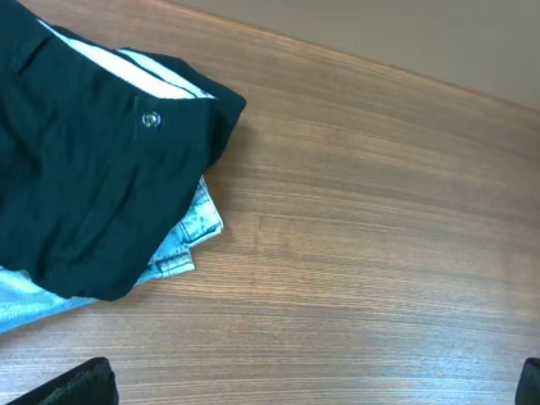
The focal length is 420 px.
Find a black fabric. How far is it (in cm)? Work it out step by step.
Position in the image: (53, 185)
Edges: (14, 269), (88, 60)
Apparent size = sqrt((88 - 14)^2 + (269 - 60)^2) = 222 px
Physical size: about 18.9 cm
Distance from the camera = focal length * physical size / apparent size = 420 * 18.9 / 222 = 35.8 cm
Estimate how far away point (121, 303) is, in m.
0.407
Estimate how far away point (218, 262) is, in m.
0.455
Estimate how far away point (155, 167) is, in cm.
37.0
